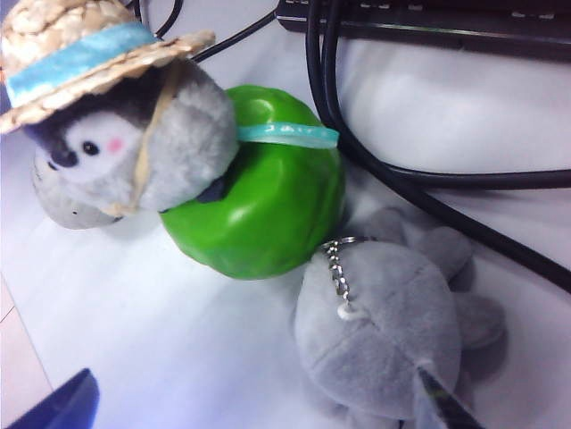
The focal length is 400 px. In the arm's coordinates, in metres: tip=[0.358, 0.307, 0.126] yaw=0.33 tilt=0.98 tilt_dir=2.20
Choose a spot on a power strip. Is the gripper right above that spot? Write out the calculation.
Power strip: at (536, 29)
Spot straight below the gripper: (311, 372)
Offset right in the image ~ 0.086 m
Offset up in the image ~ 0.130 m
Image right, in the arm's axes = (cos(yaw), sin(yaw)) = (cos(0.33), sin(0.33)) = (0.946, 0.324)
Image up, in the arm's axes = (-sin(yaw), cos(yaw)) = (-0.324, 0.946)
Move = offset right * image right + offset up * image up = 0.086 * (0.946, 0.324) + 0.130 * (-0.324, 0.946) = (0.039, 0.151) m
Goal = tip + move = (0.358, 0.307) + (0.039, 0.151) = (0.397, 0.458) m
Length of the move = sqrt(0.039**2 + 0.151**2) = 0.156 m
Lined up (within 0.02 m)? 0.156 >= 0.02, so no
